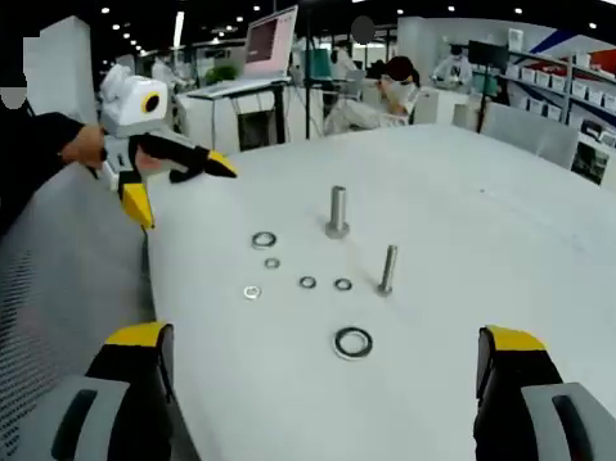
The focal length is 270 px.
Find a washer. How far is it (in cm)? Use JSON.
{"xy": [351, 331], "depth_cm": 23.0}
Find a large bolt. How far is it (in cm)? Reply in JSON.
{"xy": [337, 226], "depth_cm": 35.1}
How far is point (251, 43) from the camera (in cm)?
90.0
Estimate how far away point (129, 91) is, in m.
0.21
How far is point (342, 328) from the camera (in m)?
0.23
